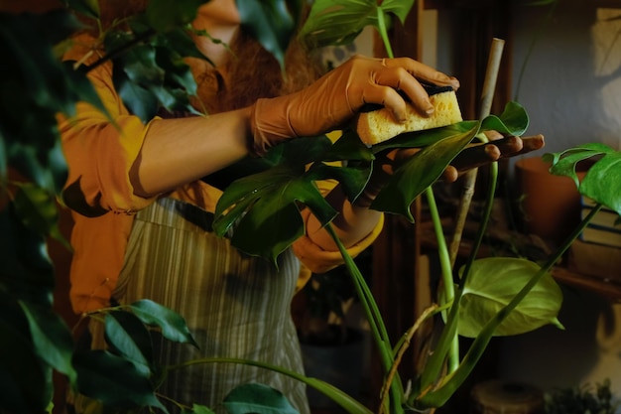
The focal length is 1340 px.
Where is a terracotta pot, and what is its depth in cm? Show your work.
Pixel: (547, 200)
Endpoints: (527, 158), (564, 237)
Size in the image = sqrt((564 - 527)^2 + (237 - 158)^2) = 87 px
Actual size ≈ 15.1 cm
Distance = focal length * actual size / size in the image = 1340 * 15.1 / 87 = 232.6 cm
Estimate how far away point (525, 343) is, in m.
2.69
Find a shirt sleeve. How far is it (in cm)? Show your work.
Pixel: (102, 150)
Endpoints: (82, 49), (102, 213)
Size in the image = sqrt((102 - 82)^2 + (213 - 49)^2) = 165 px
Actual size ≈ 18.3 cm
Distance = focal length * actual size / size in the image = 1340 * 18.3 / 165 = 148.6 cm
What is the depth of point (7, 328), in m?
1.05
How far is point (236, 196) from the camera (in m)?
1.31
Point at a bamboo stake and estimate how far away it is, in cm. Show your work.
Pixel: (472, 173)
Endpoints: (452, 264), (498, 40)
Size in the image = sqrt((498 - 452)^2 + (264 - 40)^2) = 229 px
Actual size ≈ 23.7 cm
Distance = focal length * actual size / size in the image = 1340 * 23.7 / 229 = 138.7 cm
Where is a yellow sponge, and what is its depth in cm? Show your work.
Pixel: (414, 121)
Endpoints: (357, 132), (458, 104)
Size in the image = sqrt((458 - 357)^2 + (132 - 104)^2) = 105 px
Actual size ≈ 10.4 cm
Distance = focal length * actual size / size in the image = 1340 * 10.4 / 105 = 132.7 cm
